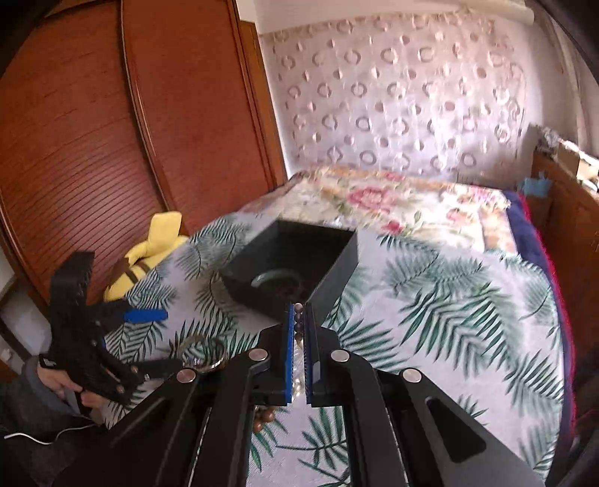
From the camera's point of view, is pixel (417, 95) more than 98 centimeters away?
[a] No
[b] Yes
[b]
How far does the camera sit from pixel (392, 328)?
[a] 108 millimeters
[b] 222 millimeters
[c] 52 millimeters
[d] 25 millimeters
[b]
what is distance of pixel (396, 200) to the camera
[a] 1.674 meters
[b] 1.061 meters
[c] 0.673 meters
[b]
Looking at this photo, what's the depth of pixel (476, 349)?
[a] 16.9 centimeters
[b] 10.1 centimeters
[a]
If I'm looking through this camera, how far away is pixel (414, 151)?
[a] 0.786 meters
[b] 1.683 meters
[b]
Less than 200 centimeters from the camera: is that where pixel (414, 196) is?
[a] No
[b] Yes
[b]
